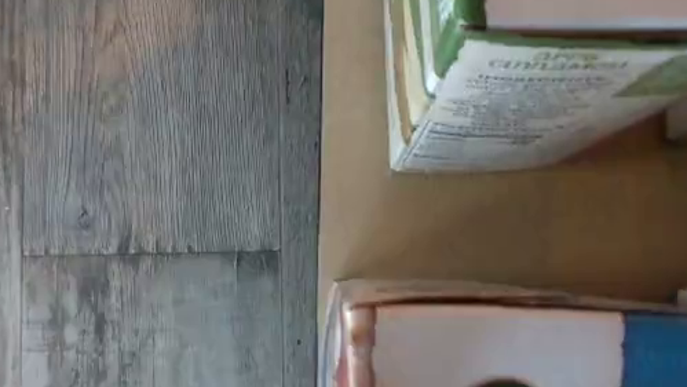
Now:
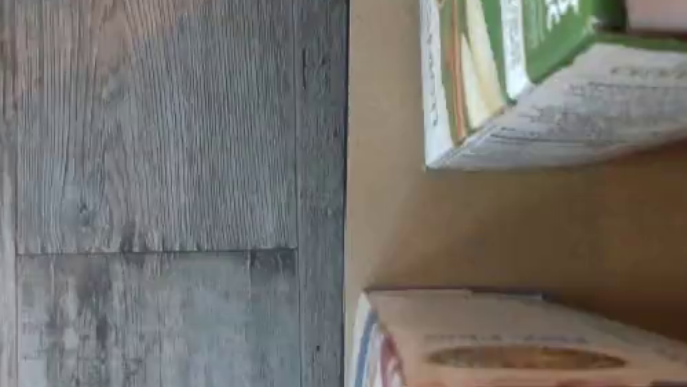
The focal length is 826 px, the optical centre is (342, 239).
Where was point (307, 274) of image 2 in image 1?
[289, 274]
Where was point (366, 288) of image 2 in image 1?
[337, 279]
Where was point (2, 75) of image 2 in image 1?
[11, 92]
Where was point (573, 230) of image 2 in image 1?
[522, 227]
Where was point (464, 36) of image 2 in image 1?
[405, 47]
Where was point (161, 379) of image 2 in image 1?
[154, 371]
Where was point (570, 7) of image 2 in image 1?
[449, 13]
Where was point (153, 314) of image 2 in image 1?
[147, 311]
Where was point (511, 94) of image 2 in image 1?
[429, 89]
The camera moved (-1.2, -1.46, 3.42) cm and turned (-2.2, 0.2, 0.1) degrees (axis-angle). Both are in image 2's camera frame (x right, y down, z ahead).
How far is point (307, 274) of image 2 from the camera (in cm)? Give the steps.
Match in image 1: (289, 274)
Lens distortion: small
Corrected for the turn = (289, 274) rotated by (2.2, -0.2, -0.1) degrees = (286, 242)
Parallax in y = 242 - 274 = -32 px
Pixels from centre = 242 - 239 = 3 px
Depth = (focal length * move down - pixels from centre * move ahead) / parallax = (826 * (-1.46) - 3 * 3.42) / (-32) = (-1205.96 - 10.26) / (-32) = -1216.22 / (-32) = 38.0 cm
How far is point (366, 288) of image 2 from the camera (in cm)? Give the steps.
Match in image 1: (337, 279)
Lens distortion: small
Corrected for the turn = (337, 279) rotated by (2.2, -0.2, -0.1) degrees = (334, 247)
Parallax in y = 247 - 288 = -41 px
Pixels from centre = 247 - 239 = 8 px
Depth = (focal length * move down - pixels from centre * move ahead) / parallax = (826 * (-1.46) - 8 * 3.42) / (-41) = (-1205.96 - 27.36) / (-41) = -1233.32 / (-41) = 30.1 cm
